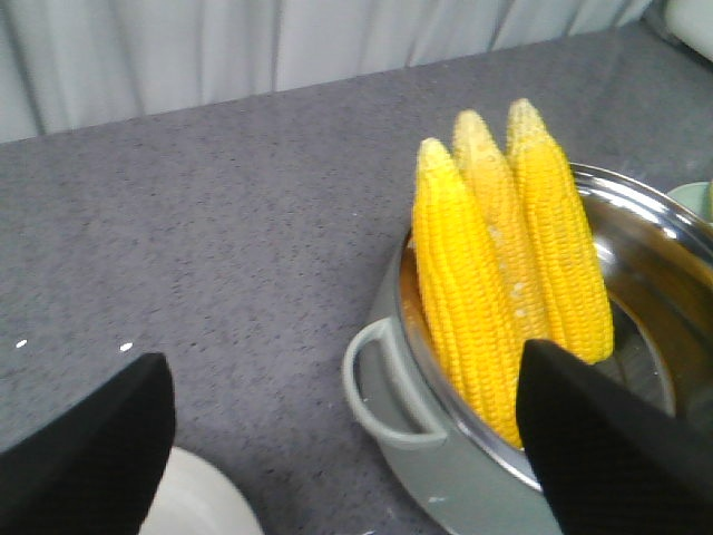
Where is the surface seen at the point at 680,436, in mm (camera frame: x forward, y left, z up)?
(80, -48, -28)

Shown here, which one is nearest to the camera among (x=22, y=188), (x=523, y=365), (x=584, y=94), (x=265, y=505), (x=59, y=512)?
(x=59, y=512)

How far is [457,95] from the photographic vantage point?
2.203 ft

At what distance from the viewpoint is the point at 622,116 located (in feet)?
2.243

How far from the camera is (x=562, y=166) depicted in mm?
353

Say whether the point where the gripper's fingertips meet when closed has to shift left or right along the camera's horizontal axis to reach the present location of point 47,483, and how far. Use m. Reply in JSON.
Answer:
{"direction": "left", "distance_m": 0.039}

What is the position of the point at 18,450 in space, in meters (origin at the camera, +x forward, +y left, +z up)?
(0.080, 0.047, -0.030)

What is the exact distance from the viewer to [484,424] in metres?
0.273

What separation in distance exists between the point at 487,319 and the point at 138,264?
0.984ft

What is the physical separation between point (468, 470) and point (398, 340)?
7.3 centimetres

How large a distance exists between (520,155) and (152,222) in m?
0.318

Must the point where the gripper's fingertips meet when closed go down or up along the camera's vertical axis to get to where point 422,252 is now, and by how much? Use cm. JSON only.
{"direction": "up", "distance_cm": 2.5}

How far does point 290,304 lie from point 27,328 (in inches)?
7.75

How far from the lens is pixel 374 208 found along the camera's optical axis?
53.4cm

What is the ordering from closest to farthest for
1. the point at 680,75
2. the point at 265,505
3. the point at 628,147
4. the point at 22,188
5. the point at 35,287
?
the point at 265,505, the point at 35,287, the point at 22,188, the point at 628,147, the point at 680,75

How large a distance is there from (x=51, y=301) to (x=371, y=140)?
0.343 meters

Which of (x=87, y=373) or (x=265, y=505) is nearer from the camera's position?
(x=265, y=505)

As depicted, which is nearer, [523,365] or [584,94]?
[523,365]

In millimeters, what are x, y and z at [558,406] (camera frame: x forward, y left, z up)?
(102, -39, -30)

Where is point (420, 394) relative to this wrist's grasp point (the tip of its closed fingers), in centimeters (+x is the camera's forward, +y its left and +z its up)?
(16.6, -3.9, -4.8)

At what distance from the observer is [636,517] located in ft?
0.257

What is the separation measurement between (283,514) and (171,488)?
0.238 ft

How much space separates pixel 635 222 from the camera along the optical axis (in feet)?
1.285

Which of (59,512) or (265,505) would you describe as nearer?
(59,512)

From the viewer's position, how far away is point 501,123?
0.647 m

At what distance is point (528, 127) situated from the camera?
35.8 cm

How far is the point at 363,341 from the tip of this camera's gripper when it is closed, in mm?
186
